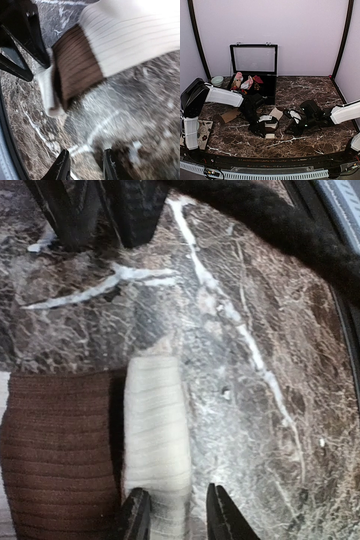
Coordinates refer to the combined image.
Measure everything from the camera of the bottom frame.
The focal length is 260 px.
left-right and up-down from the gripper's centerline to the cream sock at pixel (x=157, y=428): Left: 0.008 m; up: 0.029 m
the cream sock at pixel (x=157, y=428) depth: 0.089 m
